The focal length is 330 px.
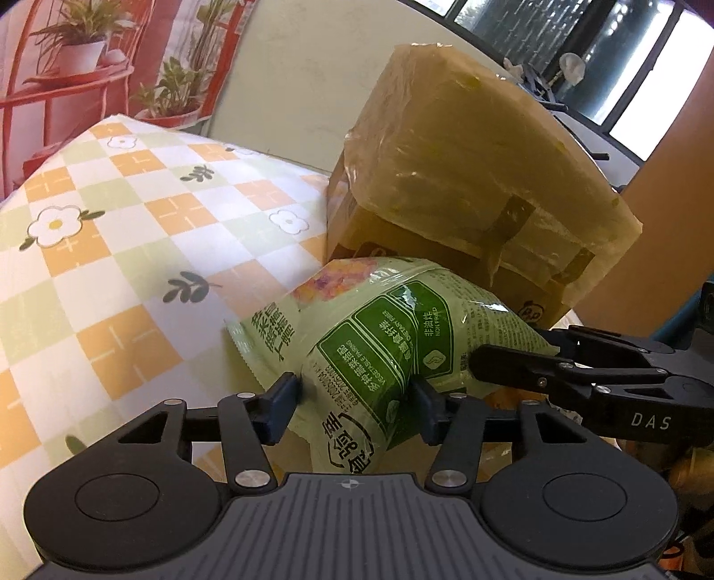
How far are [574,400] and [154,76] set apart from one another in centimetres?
119.5

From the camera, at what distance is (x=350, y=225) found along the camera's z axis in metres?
0.266

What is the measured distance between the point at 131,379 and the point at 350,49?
1.584m

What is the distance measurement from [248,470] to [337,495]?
0.82 inches

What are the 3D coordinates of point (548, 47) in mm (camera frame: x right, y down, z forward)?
(1144, -1514, 1305)

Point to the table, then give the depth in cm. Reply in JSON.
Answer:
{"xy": [134, 250], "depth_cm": 22.0}

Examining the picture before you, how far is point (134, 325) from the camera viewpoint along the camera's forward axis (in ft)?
0.594

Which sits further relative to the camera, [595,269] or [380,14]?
[380,14]

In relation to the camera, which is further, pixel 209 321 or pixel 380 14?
pixel 380 14

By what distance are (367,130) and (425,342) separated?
23.3cm

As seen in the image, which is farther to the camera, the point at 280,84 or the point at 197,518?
the point at 280,84

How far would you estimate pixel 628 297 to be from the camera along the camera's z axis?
524 millimetres

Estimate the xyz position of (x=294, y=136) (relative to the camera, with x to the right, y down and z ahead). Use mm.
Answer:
(-305, -812, 1479)

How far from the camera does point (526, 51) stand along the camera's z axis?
1.334 meters

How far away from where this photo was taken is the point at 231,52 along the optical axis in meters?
0.963

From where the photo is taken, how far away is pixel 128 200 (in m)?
0.247

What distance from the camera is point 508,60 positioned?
4.334ft

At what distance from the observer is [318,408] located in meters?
0.136

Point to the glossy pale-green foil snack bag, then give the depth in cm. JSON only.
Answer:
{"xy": [379, 330], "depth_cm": 13.6}
